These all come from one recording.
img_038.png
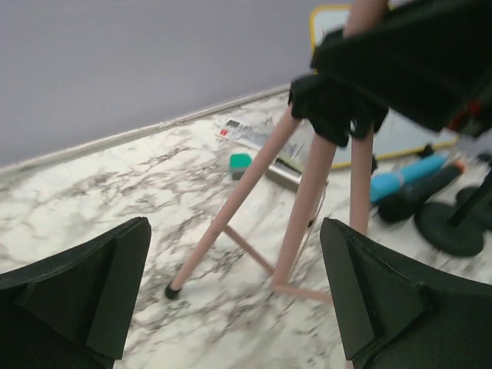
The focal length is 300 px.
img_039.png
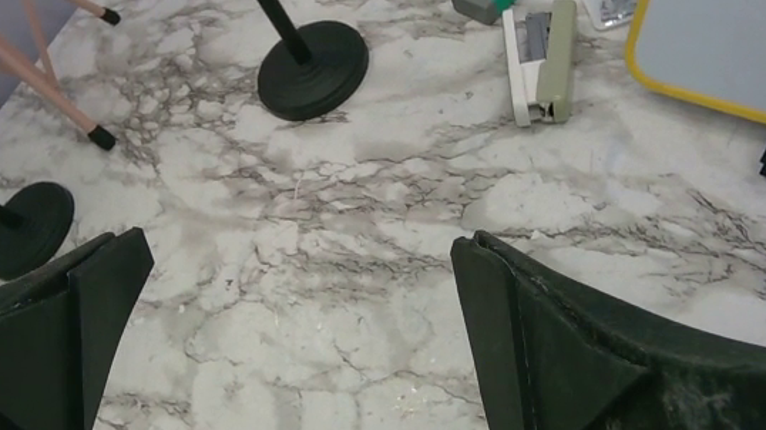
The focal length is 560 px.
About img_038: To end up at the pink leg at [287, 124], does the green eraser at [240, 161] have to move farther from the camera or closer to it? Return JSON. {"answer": "closer"}
